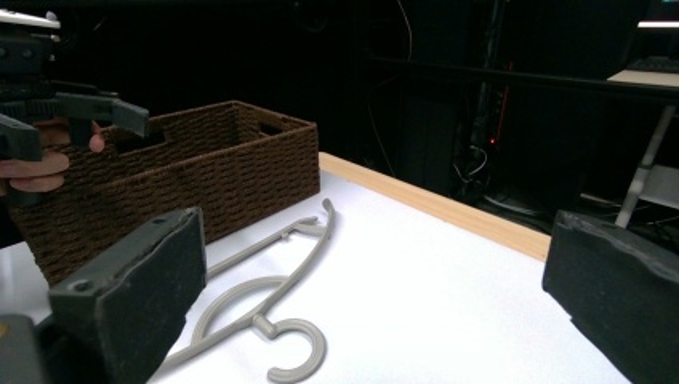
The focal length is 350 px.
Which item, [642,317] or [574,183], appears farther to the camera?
[574,183]

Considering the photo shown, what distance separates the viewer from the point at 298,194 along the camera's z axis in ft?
1.853

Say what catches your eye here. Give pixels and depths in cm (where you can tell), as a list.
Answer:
- hanger [268,301]
- basket [208,172]: 44.4 cm

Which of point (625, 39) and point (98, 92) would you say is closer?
point (98, 92)

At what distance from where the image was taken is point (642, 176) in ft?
4.457

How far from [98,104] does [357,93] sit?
1.314 meters

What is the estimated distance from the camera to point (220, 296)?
1.262 feet

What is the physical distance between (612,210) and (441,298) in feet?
5.965

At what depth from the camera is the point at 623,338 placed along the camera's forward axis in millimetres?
71

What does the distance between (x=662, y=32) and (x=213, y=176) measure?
66.99 inches

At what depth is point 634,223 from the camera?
1.652 meters

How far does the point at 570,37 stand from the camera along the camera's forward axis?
127.9cm

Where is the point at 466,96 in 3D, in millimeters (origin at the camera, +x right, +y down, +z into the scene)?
(579, -430, 1572)

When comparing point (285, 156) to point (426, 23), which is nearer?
point (285, 156)

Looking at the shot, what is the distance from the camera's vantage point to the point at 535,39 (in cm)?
138.3

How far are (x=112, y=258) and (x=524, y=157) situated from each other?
6.011 ft

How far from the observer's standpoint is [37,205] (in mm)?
338

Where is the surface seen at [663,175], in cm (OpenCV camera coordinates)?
(127.1, -6.5, 135.3)
